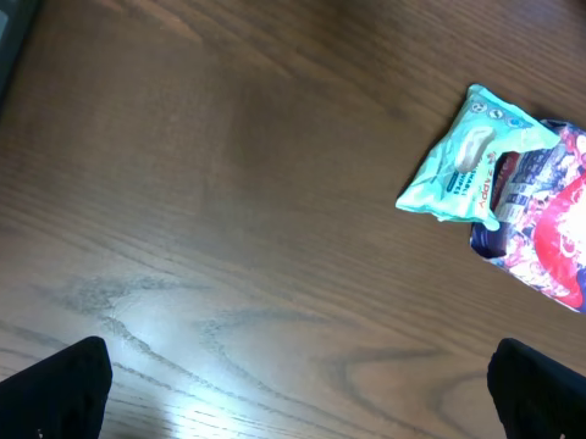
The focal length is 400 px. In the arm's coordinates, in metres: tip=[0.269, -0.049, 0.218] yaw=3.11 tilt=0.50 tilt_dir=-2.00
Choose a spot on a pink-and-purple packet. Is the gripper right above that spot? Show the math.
Pink-and-purple packet: pixel (578, 196)
Spot straight below the gripper: (238, 261)
Error right in the picture ≈ 0.258 m
Error up in the picture ≈ 0.054 m
Picture right, in the arm's axes = (cos(yaw), sin(yaw)) = (cos(3.11), sin(3.11)) = (-1.000, 0.032)
Picture up, in the arm's axes = (-sin(yaw), cos(yaw)) = (-0.032, -1.000)
Move = error right × picture right + error up × picture up = 0.258 × (-1.000, 0.032) + 0.054 × (-0.032, -1.000) = (-0.260, -0.046) m
New position = tip + move = (0.269, -0.049) + (-0.260, -0.046) = (0.009, -0.095) m
Length of the move = √((-0.260)² + (-0.046)²) = 0.264 m
Lined up (within 0.02 m)? 0.264 ≥ 0.02, so no
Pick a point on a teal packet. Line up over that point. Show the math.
Teal packet: pixel (496, 129)
Spot straight below the gripper: (238, 261)
Error right in the picture ≈ 0.201 m
Error up in the picture ≈ 0.108 m
Picture right, in the arm's axes = (cos(yaw), sin(yaw)) = (cos(3.11), sin(3.11)) = (-1.000, 0.032)
Picture up, in the arm's axes = (-sin(yaw), cos(yaw)) = (-0.032, -1.000)
Move = error right × picture right + error up × picture up = 0.201 × (-1.000, 0.032) + 0.108 × (-0.032, -1.000) = (-0.204, -0.102) m
New position = tip + move = (0.269, -0.049) + (-0.204, -0.102) = (0.065, -0.151) m
Length of the move = √((-0.204)² + (-0.102)²) = 0.228 m
Lined up already (within 0.02 m)? 0.228 ≥ 0.02, so no
